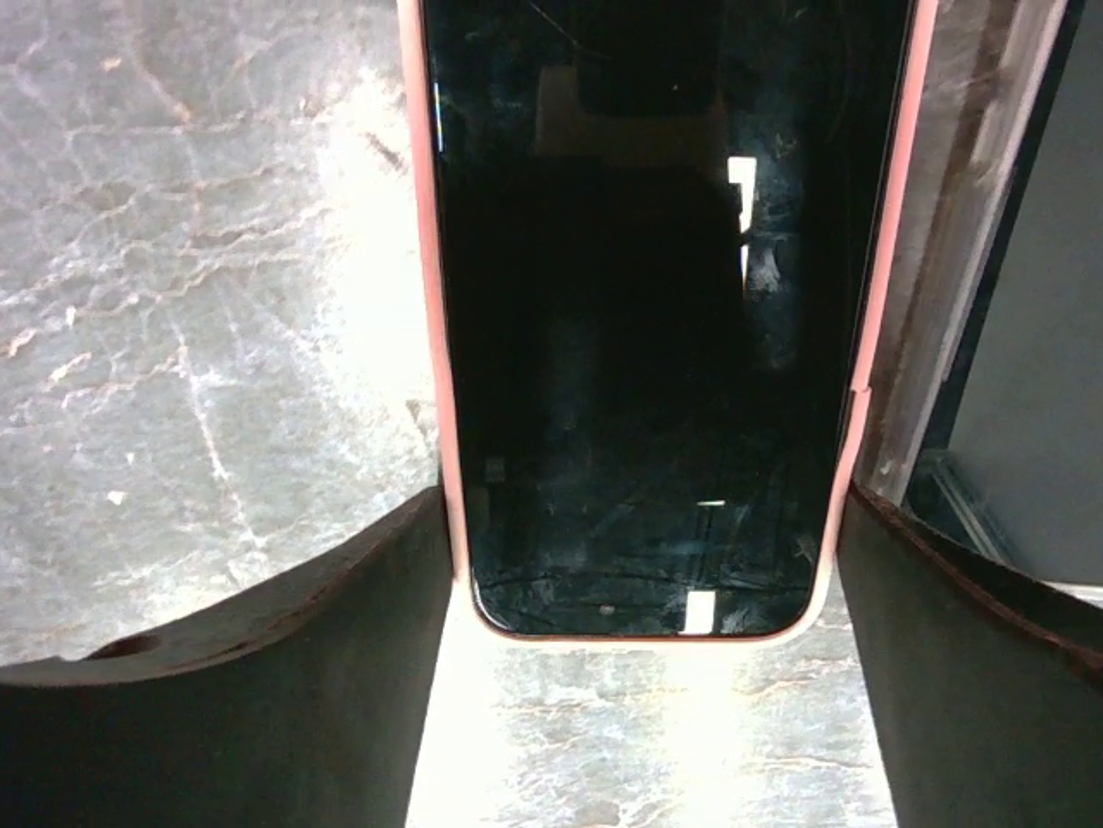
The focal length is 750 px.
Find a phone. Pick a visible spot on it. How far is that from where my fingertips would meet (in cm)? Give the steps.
Where the fingertips would meet: at (646, 504), depth: about 14.9 cm
Phone: at (662, 138), depth: about 11.3 cm
Ahead = object depth - fingertip depth = 11.3 - 14.9 = -3.6 cm
Right of the fingertips: about 0.3 cm
Down from the fingertips: about -6.0 cm
Distance = sqrt(ahead^2 + right^2 + down^2) = sqrt((-3.6)^2 + 0.3^2 + (-6.0)^2) = 7.0 cm
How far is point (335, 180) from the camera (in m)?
0.124
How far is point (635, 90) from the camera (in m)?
0.110
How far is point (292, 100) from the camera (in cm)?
11.8
